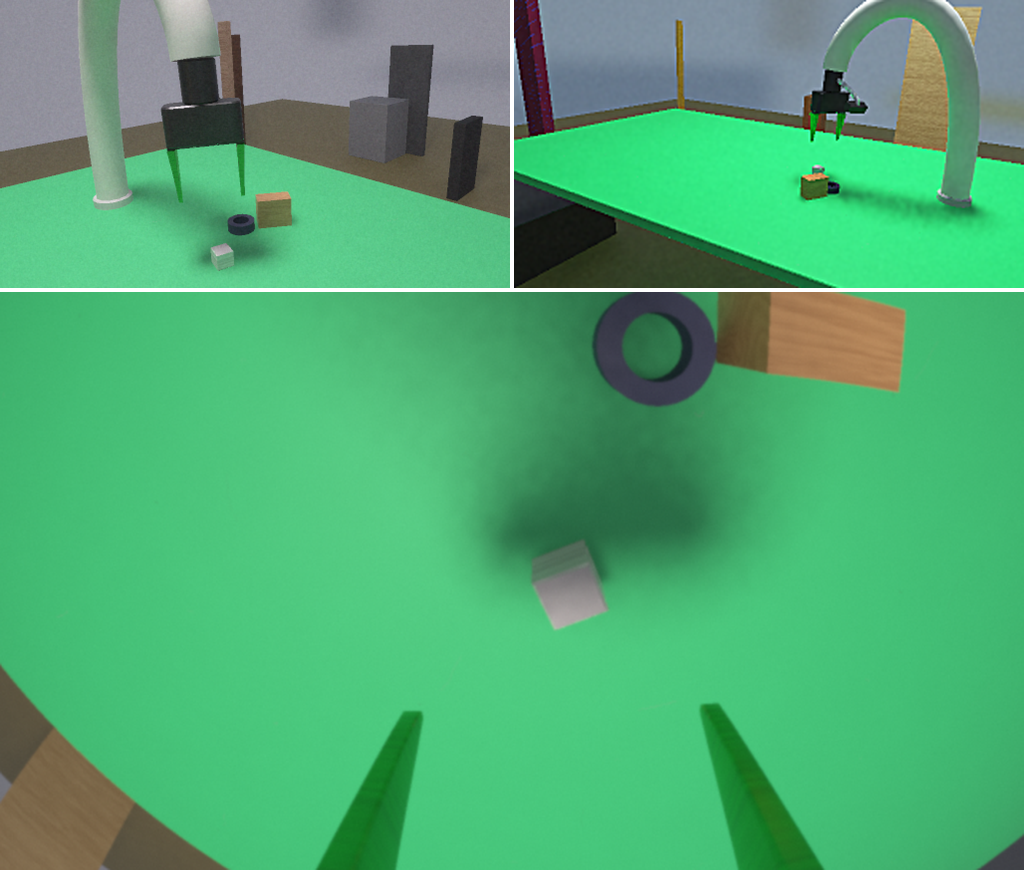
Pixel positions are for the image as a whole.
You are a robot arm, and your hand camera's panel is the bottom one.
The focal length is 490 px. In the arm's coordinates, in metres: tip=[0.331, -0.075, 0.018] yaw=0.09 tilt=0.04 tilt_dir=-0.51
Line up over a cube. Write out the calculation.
Cube: at (568, 585)
Where the gripper would land: (551, 585)
Offset right in the image ≈ 0.008 m
Offset up in the image ≈ 0.000 m
Image right, in the arm's axes = (cos(yaw), sin(yaw)) = (cos(0.09), sin(0.09)) = (0.996, 0.090)
Image up, in the arm's axes = (-sin(yaw), cos(yaw)) = (-0.090, 0.996)
Move = offset right × image right + offset up × image up = 0.008 × (0.996, 0.090) + 0.000 × (-0.090, 0.996) = (0.008, 0.001) m
Target = tip + move = (0.331, -0.075) + (0.008, 0.001) = (0.339, -0.074) m
Distance to move = √(0.008² + 0.001²) = 0.008 m
Lined up already (within 0.02 m)? 0.008 < 0.02, so yes
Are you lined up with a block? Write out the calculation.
Block: at (810, 333)
Where the gripper would land: (551, 585)
Offset right in the image ≈ 0.101 m
Offset up in the image ≈ 0.123 m
Image right, in the arm's axes = (cos(yaw), sin(yaw)) = (cos(0.09), sin(0.09)) = (0.996, 0.090)
Image up, in the arm's axes = (-sin(yaw), cos(yaw)) = (-0.090, 0.996)
Move = offset right × image right + offset up × image up = 0.101 × (0.996, 0.090) + 0.123 × (-0.090, 0.996) = (0.090, 0.132) m
Target = tip + move = (0.331, -0.075) + (0.090, 0.132) = (0.421, 0.057) m
Distance to move = √(0.090² + 0.132²) = 0.160 m
Lined up (within 0.02 m)? 0.160 ≥ 0.02, so no
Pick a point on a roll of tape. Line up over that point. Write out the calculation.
Roll of tape: at (692, 347)
Where the gripper would land: (551, 585)
Offset right in the image ≈ 0.064 m
Offset up in the image ≈ 0.113 m
Image right, in the arm's axes = (cos(yaw), sin(yaw)) = (cos(0.09), sin(0.09)) = (0.996, 0.090)
Image up, in the arm's axes = (-sin(yaw), cos(yaw)) = (-0.090, 0.996)
Move = offset right × image right + offset up × image up = 0.064 × (0.996, 0.090) + 0.113 × (-0.090, 0.996) = (0.054, 0.118) m
Target = tip + move = (0.331, -0.075) + (0.054, 0.118) = (0.385, 0.043) m
Distance to move = √(0.054² + 0.118²) = 0.130 m
Lined up already (within 0.02 m)? 0.130 ≥ 0.02, so no
